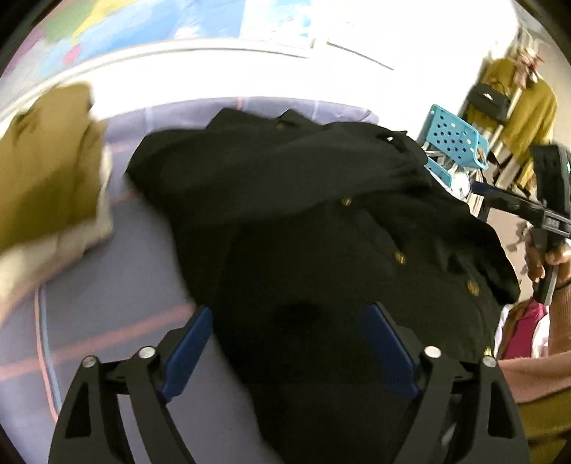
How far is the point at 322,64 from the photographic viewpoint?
35.6 centimetres

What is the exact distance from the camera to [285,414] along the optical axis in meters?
0.10

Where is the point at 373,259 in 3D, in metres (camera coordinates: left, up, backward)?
(-0.077, -0.023, -0.186)

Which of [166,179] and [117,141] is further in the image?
[117,141]

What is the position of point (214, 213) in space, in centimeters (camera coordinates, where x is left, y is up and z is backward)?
(5.6, 1.5, -17.2)

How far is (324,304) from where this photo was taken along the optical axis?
14.5 centimetres

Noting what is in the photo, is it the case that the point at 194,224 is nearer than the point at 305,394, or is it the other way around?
the point at 305,394

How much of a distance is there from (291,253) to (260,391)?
10.2cm

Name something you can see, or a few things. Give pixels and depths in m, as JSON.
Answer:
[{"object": "blue perforated basket", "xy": [457, 136], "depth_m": 0.590}, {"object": "lavender bed cover", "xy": [105, 287], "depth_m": 0.139}, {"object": "black coat", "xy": [324, 228], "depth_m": 0.194}]

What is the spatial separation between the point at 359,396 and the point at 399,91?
2.356 feet

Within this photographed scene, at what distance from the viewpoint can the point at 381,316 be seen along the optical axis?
0.09 metres

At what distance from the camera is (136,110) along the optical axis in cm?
24.6

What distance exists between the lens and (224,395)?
0.372 feet

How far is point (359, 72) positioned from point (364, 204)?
1.276 feet

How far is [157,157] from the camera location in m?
0.20

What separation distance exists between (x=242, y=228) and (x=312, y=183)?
3.11 inches

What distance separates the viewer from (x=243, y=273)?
0.15 meters

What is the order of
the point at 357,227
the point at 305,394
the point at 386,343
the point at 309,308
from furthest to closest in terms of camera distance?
the point at 357,227, the point at 309,308, the point at 305,394, the point at 386,343
